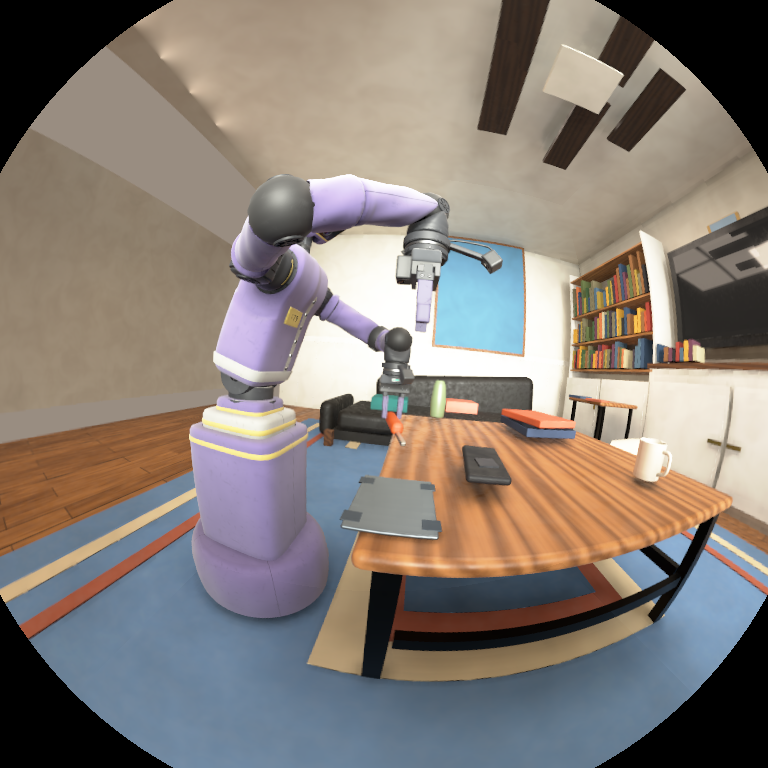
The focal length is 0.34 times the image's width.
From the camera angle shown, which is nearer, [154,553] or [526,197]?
[154,553]

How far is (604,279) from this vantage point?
2.609 m

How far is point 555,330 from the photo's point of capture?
3555 mm

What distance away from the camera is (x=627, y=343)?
2.194 m

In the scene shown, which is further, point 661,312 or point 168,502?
point 661,312

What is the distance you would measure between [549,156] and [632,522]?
2.624 metres

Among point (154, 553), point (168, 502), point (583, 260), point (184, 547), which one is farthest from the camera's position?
point (583, 260)

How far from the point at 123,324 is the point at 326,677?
14.796 feet

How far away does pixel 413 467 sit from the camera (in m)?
0.613

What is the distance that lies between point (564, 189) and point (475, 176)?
102.6 centimetres

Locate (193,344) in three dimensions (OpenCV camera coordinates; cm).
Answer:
(-363.6, -75.4, 409.4)

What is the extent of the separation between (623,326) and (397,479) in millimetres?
3159

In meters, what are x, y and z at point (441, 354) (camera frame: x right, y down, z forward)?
(0.835, -0.428, 3.758)

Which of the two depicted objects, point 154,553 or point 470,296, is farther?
point 470,296

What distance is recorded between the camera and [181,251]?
3.277 m

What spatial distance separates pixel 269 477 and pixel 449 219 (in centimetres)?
377.6

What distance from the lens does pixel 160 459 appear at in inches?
49.87

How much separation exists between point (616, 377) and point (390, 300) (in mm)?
3419

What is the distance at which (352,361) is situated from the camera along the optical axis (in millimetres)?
3908

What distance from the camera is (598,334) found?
253.5cm

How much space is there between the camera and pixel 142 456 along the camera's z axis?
3.986ft

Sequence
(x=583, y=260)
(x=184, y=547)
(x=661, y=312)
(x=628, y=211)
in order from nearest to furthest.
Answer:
1. (x=184, y=547)
2. (x=661, y=312)
3. (x=628, y=211)
4. (x=583, y=260)

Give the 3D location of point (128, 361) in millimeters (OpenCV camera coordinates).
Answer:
(-3832, -337, 2629)
